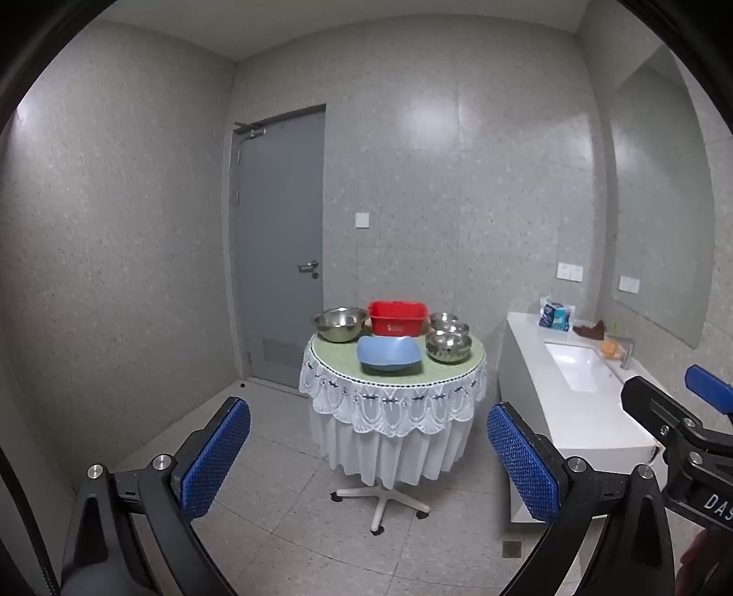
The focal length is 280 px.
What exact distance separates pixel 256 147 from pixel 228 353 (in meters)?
1.815

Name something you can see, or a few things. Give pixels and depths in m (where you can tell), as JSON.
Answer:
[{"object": "sink", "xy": [577, 367]}, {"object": "red plastic basin", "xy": [396, 317]}, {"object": "small round table", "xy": [474, 355]}, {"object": "large steel bowl", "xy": [340, 323]}, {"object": "blue square plate", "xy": [388, 353]}, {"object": "grey door", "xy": [279, 256], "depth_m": 2.164}]

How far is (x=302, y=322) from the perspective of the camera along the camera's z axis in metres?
2.219

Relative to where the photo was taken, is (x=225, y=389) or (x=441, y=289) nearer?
(x=441, y=289)

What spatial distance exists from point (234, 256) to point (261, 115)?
1.251m

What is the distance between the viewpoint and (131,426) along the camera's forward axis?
1501 mm

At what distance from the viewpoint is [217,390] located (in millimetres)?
2360

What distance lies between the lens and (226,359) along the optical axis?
2436 millimetres

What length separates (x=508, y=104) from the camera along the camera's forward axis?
132.7 cm

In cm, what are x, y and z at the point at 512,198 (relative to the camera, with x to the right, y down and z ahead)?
(88.2, -68.7, 147.4)

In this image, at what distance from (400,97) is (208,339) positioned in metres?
2.345

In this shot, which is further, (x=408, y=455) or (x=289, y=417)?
(x=289, y=417)

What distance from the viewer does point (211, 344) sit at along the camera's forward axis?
224.5 centimetres

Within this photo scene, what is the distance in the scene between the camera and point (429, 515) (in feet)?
4.028

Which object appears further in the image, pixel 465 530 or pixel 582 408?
pixel 465 530

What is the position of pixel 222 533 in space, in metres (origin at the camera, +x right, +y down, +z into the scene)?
(-0.664, 1.032, 0.993)

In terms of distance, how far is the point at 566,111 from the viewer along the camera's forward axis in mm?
1178

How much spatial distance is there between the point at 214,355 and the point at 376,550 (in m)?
1.967
